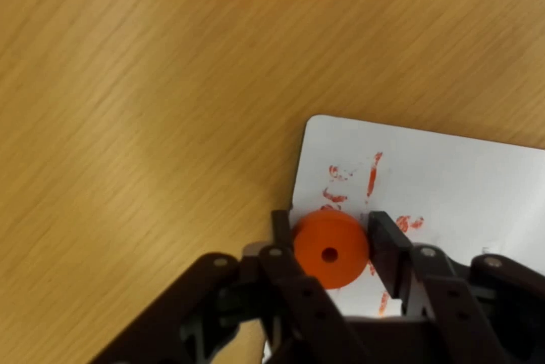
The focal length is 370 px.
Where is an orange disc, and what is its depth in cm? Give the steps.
Location: (329, 241)
Opposite edges: (309, 213), (353, 279)
Size in pixels = √((353 - 309)² + (279 - 213)²) = 79 px
Physical size ≈ 3.6 cm
Depth = focal length · physical size / size in pixels = 370 · 3.6 / 79 = 16.9 cm
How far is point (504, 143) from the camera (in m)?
0.168
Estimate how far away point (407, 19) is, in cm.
15.7
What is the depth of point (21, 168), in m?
0.174
